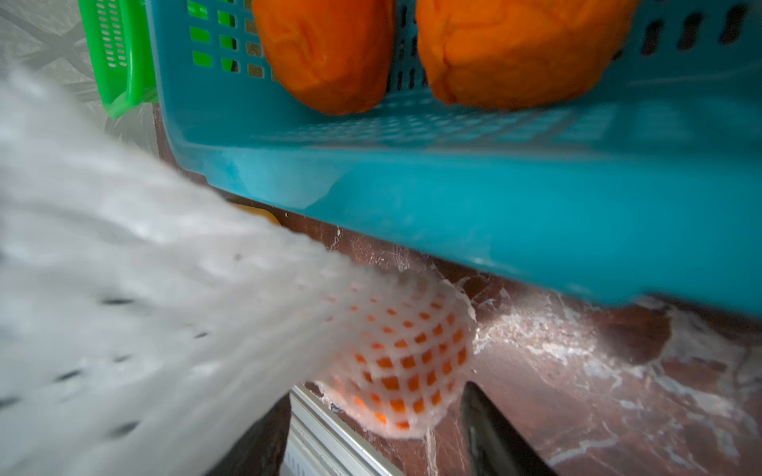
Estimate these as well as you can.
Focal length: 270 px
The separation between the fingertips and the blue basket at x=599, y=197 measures 8.8 centimeters.
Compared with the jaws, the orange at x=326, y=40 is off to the left.
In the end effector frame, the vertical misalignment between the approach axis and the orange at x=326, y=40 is 10.8 centimeters up.
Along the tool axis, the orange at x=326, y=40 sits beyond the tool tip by 7.9 centimeters.
